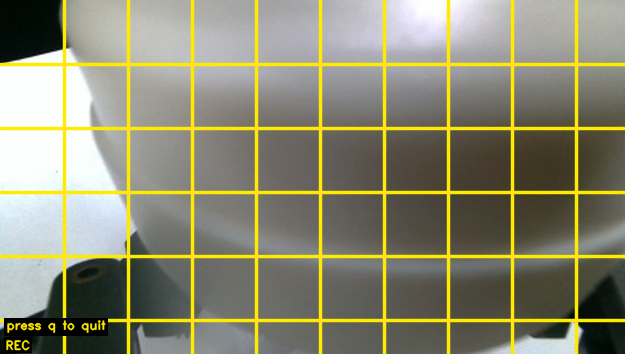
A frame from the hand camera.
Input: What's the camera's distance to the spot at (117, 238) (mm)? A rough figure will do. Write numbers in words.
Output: One hundred fifty-six millimetres
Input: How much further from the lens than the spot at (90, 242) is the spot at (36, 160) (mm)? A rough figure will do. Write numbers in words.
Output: Forty-four millimetres
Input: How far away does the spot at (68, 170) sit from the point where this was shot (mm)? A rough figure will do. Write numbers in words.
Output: One hundred ninety-one millimetres
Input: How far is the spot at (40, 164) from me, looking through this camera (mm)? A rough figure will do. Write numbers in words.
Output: One hundred ninety-five millimetres
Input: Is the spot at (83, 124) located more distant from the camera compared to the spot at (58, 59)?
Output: No
